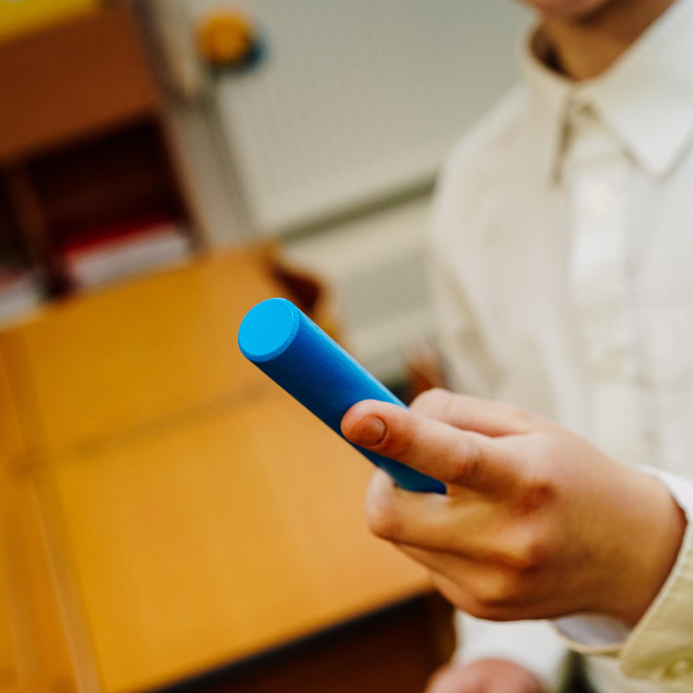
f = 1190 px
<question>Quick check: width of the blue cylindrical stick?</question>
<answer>0.028 m</answer>
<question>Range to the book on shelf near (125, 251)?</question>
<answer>1.727 m</answer>
